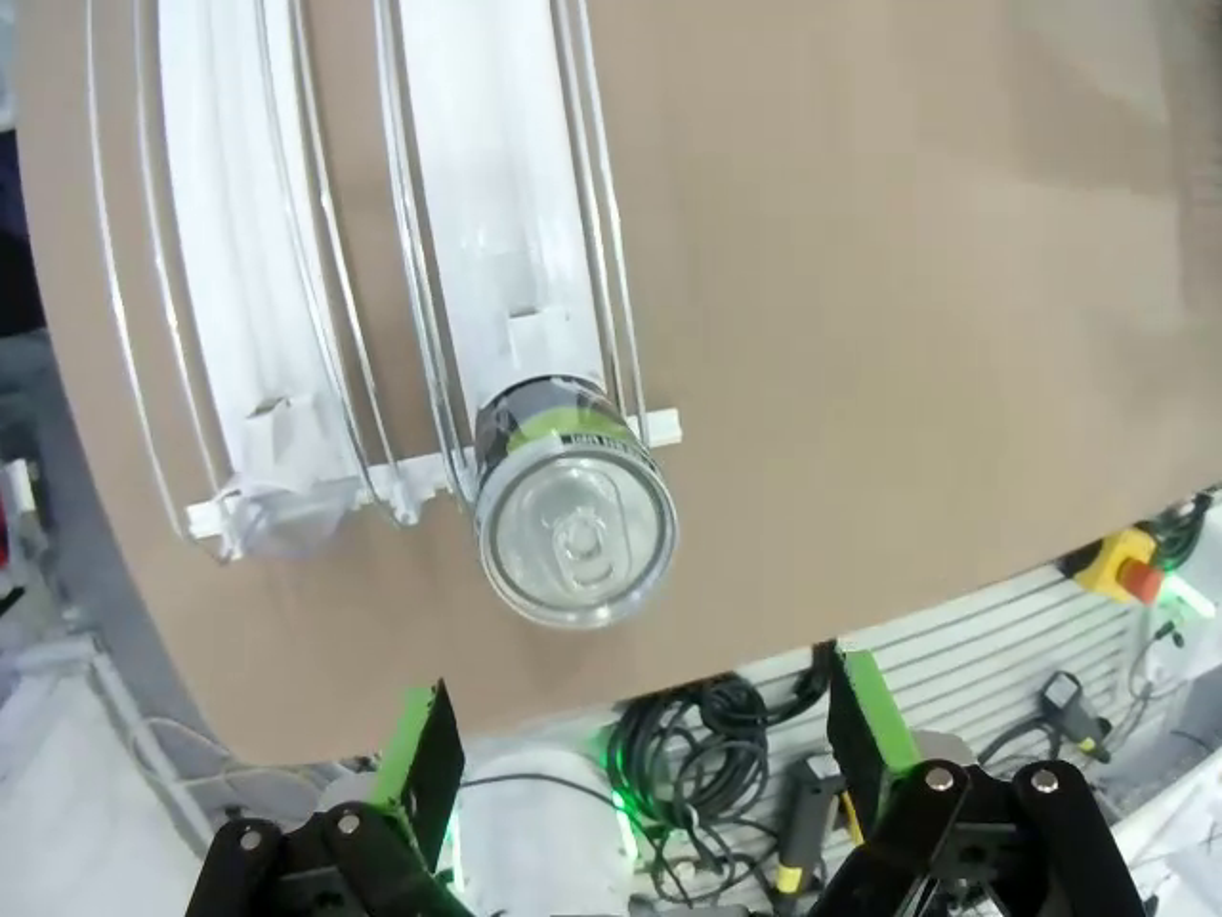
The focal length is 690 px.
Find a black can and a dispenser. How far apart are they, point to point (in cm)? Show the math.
Black can: pixel (573, 526), depth ≈ 18.3 cm
Dispenser: pixel (230, 285), depth ≈ 27.0 cm
Difference across the image ≈ 18.7 cm
Depth difference = 27.0 - 18.3 = 8.7 cm
Distance = sqrt(difference across the image^2 + depth difference^2) = sqrt(18.7^2 + 8.7^2) = 20.6 cm
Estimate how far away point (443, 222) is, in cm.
27.9
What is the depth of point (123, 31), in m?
0.22
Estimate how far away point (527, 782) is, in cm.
52.8
